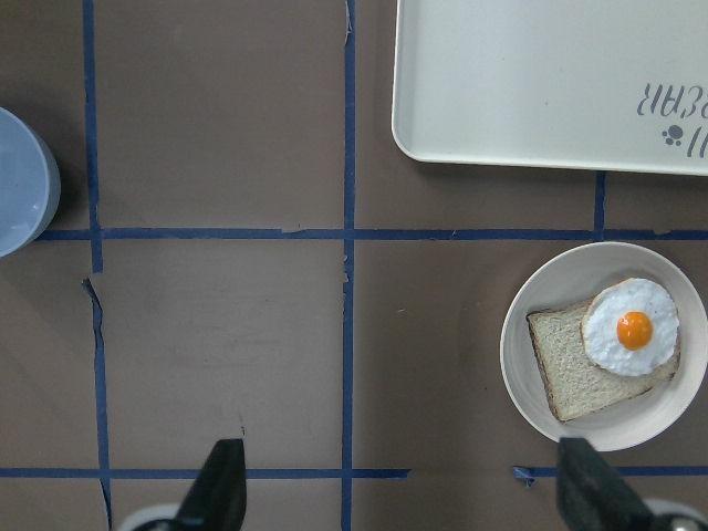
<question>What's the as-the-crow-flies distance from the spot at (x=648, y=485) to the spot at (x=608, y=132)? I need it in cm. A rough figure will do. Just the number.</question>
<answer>36</answer>
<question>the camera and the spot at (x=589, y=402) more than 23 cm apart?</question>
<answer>Yes.</answer>
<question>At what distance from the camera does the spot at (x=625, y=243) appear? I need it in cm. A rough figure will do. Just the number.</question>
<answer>47</answer>
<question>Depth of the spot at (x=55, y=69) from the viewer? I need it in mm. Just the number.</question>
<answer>471</answer>
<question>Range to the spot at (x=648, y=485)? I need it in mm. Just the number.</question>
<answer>519</answer>
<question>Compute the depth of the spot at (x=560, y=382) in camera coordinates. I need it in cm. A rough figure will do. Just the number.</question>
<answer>49</answer>
